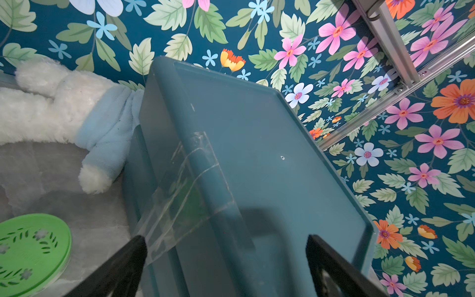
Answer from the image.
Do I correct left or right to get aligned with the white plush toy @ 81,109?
left
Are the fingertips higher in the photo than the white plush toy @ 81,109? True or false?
false
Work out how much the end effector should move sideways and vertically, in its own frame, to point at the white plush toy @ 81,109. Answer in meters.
left: 0.201 m and up: 0.033 m
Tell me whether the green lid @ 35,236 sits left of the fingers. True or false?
true
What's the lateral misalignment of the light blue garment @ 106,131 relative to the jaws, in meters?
left: 0.171 m
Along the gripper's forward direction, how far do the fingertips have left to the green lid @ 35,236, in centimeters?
4.6 cm
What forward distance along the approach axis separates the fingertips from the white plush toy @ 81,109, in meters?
0.160 m
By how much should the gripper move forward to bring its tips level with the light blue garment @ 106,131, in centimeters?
15.3 cm
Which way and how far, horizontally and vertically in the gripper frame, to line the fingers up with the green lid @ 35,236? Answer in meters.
left: 0.192 m and down: 0.057 m
